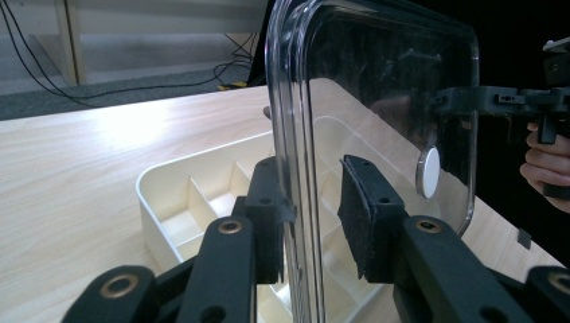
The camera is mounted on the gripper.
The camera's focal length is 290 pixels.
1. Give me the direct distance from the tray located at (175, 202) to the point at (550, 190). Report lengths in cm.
distance from the tray located at (175, 202) to the point at (550, 190) is roughly 39.4 centimeters
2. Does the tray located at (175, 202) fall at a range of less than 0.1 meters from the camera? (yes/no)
No.
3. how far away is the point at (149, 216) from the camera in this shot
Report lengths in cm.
The camera is separated from the point at (149, 216) by 23.0 centimeters.
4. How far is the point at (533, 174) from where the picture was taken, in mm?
Looking through the camera, the point at (533, 174) is about 312 millimeters away.
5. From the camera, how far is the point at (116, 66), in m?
Measured from the camera, the point at (116, 66) is 1.495 meters away.
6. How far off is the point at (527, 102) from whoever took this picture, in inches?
The distance from the camera to the point at (527, 102) is 10.7 inches.
